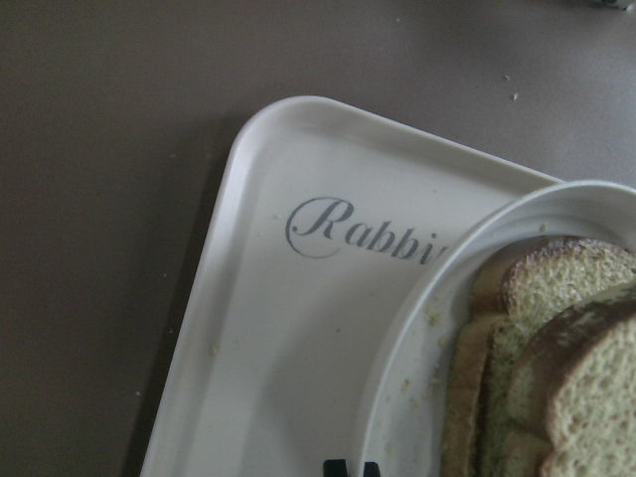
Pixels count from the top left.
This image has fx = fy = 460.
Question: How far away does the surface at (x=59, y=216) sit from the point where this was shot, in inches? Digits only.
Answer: 6.7

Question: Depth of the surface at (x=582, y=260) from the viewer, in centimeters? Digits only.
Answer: 18.1

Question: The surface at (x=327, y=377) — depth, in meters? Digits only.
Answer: 0.188

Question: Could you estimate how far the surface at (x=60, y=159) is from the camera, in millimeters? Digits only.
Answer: 173

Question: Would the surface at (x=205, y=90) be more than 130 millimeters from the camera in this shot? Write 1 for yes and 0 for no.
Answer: 1

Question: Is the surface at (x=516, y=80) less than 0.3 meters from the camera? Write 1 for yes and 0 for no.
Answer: 1

